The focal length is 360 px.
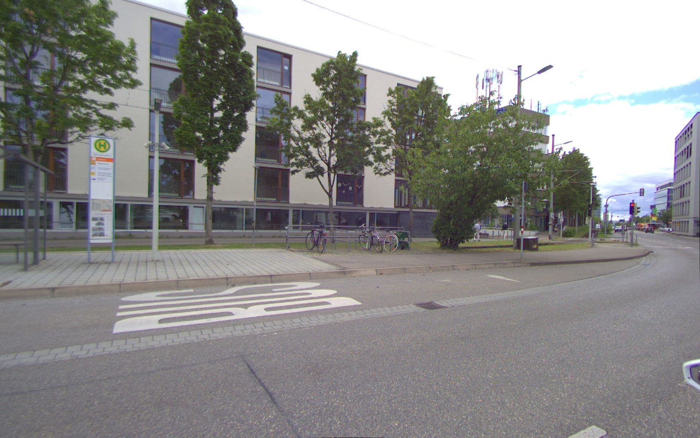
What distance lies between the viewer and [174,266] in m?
8.65

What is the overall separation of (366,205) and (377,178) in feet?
10.7

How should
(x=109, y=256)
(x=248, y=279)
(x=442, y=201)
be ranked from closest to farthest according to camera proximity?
(x=248, y=279) < (x=109, y=256) < (x=442, y=201)

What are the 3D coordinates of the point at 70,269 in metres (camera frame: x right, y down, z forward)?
(-6.12, 1.00, 7.78)

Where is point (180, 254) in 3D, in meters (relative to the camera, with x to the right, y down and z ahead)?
(-5.13, 0.93, 10.68)

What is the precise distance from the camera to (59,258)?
9.18 metres

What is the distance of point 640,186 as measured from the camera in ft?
160

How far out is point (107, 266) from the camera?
824 cm

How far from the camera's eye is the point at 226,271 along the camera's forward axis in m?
8.20

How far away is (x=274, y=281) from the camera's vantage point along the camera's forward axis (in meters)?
8.17

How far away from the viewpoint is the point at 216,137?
1764 cm

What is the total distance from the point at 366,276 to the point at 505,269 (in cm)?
496

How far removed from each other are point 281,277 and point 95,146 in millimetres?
5732

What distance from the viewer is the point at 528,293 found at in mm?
7954

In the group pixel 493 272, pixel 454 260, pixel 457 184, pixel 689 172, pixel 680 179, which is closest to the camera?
pixel 493 272

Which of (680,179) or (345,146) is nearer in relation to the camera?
(345,146)

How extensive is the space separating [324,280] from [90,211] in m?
6.15

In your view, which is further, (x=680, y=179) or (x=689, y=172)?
(x=680, y=179)

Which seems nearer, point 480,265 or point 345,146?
point 480,265

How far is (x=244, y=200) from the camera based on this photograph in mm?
23587

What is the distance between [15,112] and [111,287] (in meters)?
12.1

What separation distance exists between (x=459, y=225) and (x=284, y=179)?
1633 centimetres

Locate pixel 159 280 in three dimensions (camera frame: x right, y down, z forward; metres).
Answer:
(-3.90, 1.15, 7.24)
